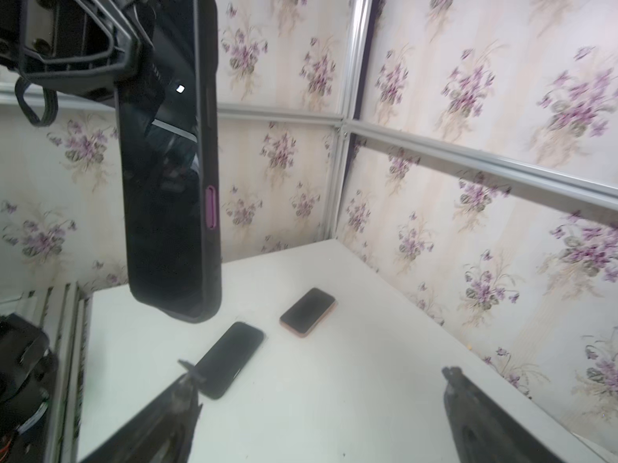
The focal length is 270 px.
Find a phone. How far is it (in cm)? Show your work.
Position in the image: (310, 309)
Endpoints: (297, 301), (318, 321)
Size in the image = √((318 - 297)² + (321 - 301)²) = 29 px
Actual size ≈ 7.0 cm
Depth = focal length · actual size / size in the image = 270 · 7.0 / 29 = 65.2 cm
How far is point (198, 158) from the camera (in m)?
0.13
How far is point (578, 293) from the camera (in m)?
0.50
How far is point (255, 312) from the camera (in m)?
0.62
